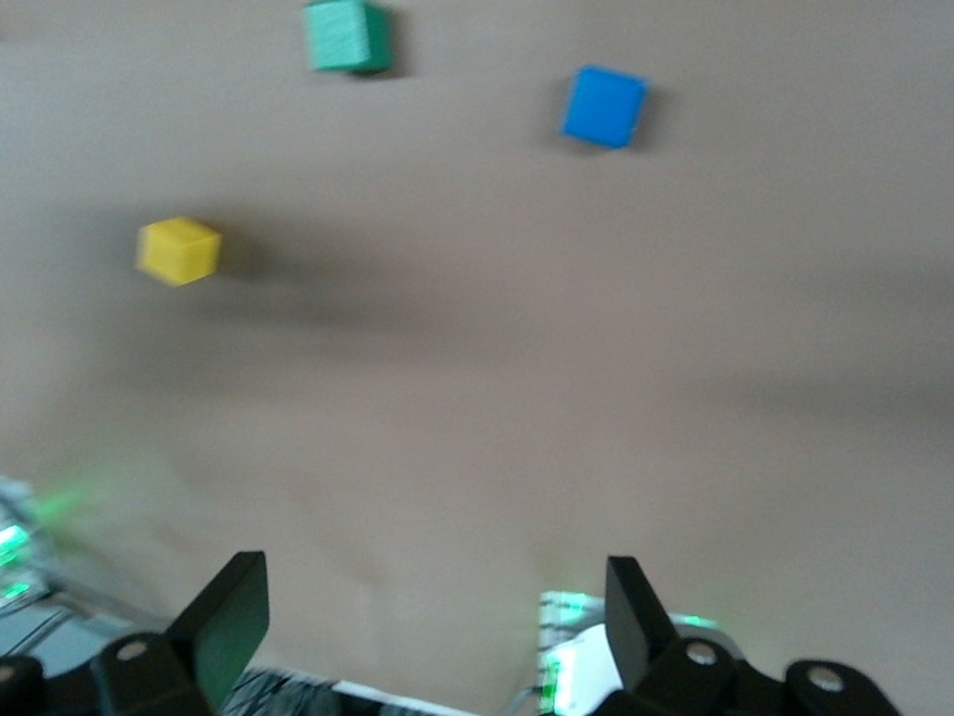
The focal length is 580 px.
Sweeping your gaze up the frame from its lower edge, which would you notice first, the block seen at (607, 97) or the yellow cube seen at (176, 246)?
the yellow cube
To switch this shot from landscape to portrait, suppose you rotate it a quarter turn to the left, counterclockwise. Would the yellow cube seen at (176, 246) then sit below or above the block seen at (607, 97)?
below
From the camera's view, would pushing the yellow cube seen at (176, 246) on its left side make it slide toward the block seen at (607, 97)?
yes
